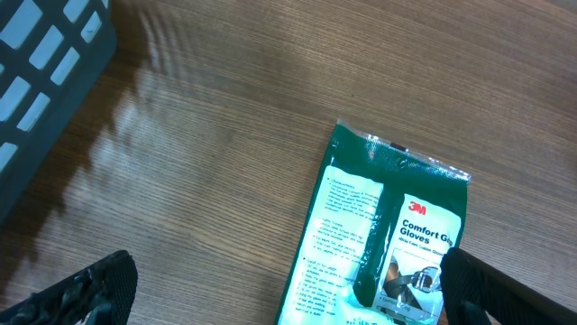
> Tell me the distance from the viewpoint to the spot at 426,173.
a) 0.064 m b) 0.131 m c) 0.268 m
c
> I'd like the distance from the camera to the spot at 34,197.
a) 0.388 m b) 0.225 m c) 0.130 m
b
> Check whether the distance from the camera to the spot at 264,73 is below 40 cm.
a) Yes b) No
a
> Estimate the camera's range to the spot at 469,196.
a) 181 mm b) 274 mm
b
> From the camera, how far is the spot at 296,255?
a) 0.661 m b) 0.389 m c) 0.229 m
c
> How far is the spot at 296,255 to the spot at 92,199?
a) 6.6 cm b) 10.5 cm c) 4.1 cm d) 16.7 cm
d
